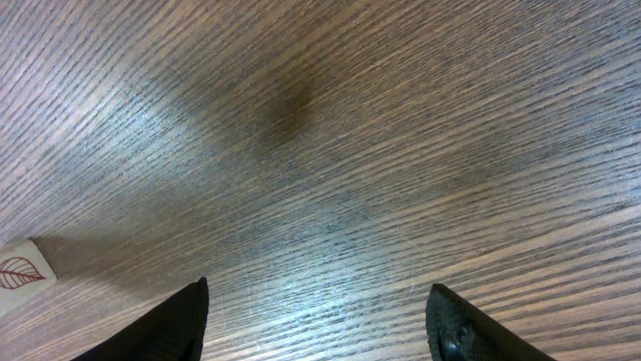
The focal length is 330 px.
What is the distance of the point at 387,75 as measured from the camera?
10.2cm

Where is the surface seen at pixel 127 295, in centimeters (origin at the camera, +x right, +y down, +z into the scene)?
(-10.6, 6.4, 18.0)

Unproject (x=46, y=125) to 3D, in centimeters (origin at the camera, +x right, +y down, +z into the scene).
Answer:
(-12.6, -2.5, 15.0)

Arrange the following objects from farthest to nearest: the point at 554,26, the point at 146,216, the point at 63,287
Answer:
the point at 63,287
the point at 146,216
the point at 554,26

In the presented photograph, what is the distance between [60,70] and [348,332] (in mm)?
168

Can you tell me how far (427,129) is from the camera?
0.345 feet

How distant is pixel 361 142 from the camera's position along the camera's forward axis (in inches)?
4.44

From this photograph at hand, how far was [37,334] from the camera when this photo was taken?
0.222 m

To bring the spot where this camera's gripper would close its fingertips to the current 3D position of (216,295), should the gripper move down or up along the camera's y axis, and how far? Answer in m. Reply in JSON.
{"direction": "down", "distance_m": 0.022}

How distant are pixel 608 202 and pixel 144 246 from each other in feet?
0.617

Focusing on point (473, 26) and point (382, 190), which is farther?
point (382, 190)

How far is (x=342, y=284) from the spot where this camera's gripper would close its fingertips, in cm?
4.4

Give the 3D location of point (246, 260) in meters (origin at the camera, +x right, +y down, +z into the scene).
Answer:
(-0.032, 0.036, 0.146)

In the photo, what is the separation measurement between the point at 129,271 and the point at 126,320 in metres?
0.039

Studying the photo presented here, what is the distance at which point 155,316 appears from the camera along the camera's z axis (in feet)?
0.231

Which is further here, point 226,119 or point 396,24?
point 226,119

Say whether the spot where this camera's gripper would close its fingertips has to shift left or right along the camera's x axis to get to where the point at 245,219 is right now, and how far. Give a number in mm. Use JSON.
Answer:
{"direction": "left", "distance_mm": 30}

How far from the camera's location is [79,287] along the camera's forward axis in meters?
0.189

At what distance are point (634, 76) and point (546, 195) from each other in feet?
0.125

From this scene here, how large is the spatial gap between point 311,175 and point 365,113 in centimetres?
3.1

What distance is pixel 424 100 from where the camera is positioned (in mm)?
102

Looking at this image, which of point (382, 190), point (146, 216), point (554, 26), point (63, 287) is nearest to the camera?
point (554, 26)

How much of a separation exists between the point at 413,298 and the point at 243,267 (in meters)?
0.075

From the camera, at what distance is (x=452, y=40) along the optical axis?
0.094 meters

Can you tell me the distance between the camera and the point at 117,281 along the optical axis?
0.177m

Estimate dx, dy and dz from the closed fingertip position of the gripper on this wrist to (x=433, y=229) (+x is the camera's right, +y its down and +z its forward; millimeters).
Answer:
(42, -17, 22)
